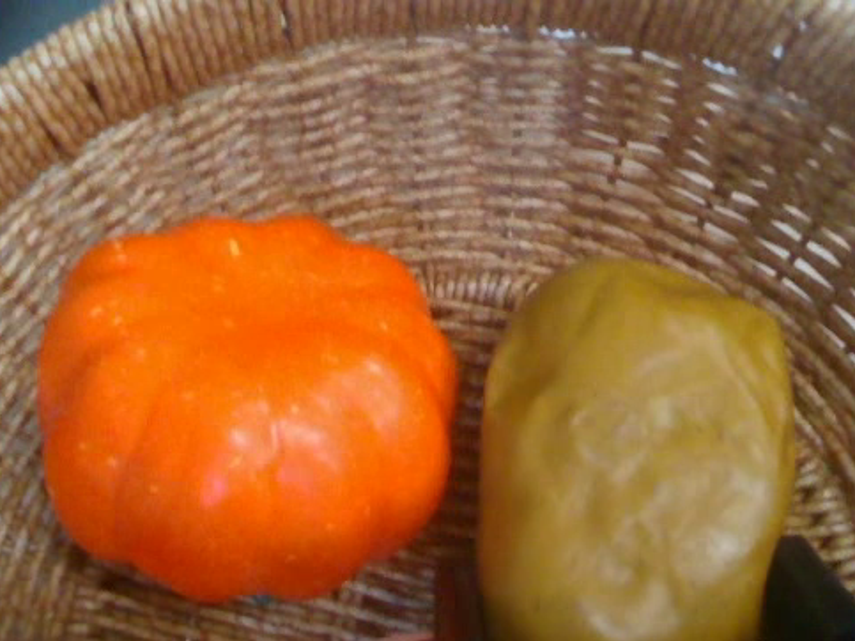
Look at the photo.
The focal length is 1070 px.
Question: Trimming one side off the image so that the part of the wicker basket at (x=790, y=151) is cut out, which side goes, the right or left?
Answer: Right.

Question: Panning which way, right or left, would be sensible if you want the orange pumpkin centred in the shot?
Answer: Left.

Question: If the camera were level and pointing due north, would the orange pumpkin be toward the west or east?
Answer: West.

